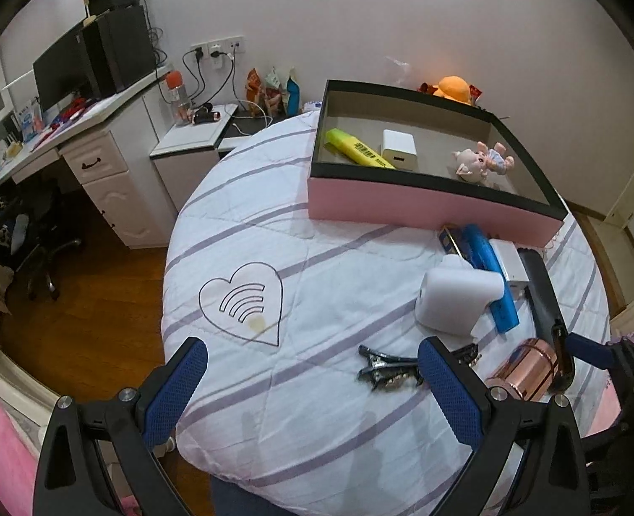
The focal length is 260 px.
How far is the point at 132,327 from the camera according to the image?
88.0 cm

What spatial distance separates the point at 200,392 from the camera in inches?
5.69

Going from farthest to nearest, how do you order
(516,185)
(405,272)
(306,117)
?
(306,117) → (516,185) → (405,272)

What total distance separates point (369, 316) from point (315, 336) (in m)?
0.04

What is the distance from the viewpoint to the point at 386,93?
1.070 ft

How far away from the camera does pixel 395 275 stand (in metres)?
0.20

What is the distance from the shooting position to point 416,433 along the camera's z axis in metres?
0.13

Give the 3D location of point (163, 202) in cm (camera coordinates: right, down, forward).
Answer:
(-68.2, -25.2, 99.4)

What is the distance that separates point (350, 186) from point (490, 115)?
0.34 metres

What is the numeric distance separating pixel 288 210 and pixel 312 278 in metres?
0.07

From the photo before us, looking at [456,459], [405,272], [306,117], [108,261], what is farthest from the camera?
[108,261]

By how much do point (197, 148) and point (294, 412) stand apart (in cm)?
97.0

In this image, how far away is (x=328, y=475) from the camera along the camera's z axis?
11.6 centimetres

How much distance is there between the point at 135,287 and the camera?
3.245 ft

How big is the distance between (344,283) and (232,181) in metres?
0.16

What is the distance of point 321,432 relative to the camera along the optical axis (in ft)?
0.43

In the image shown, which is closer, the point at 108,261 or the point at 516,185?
the point at 516,185

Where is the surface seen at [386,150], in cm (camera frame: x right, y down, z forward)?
(7.8, -11.9, 26.3)

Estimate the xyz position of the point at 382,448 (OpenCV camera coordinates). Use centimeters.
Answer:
(4.2, 11.7, 12.5)

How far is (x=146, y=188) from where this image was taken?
84.9 centimetres

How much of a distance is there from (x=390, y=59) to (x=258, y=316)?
3.587 feet

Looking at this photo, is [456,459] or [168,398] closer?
[168,398]

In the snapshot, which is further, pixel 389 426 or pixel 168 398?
pixel 389 426
